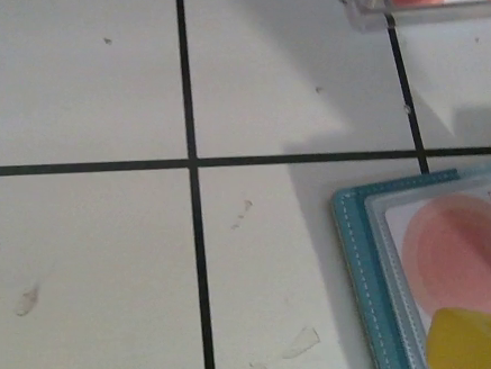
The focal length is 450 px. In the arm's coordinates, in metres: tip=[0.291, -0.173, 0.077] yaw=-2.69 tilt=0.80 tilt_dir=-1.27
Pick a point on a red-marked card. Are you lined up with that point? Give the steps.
Red-marked card: at (467, 250)
Spot straight below the gripper: (175, 326)
Gap right in the picture ~ 0.114 m
Gap up in the picture ~ 0.028 m
Picture right, in the arm's axes = (cos(yaw), sin(yaw)) = (cos(-2.69), sin(-2.69)) = (-0.900, -0.436)
Picture up, in the arm's axes = (-sin(yaw), cos(yaw)) = (0.436, -0.900)
Move = gap right * picture right + gap up * picture up = 0.114 * (-0.900, -0.436) + 0.028 * (0.436, -0.900) = (-0.090, -0.075) m
New position = tip + move = (0.291, -0.173) + (-0.090, -0.075) = (0.201, -0.248) m
Distance to move = sqrt((-0.090)**2 + (-0.075)**2) = 0.117 m
Lined up (within 0.02 m)? 0.117 >= 0.02, so no
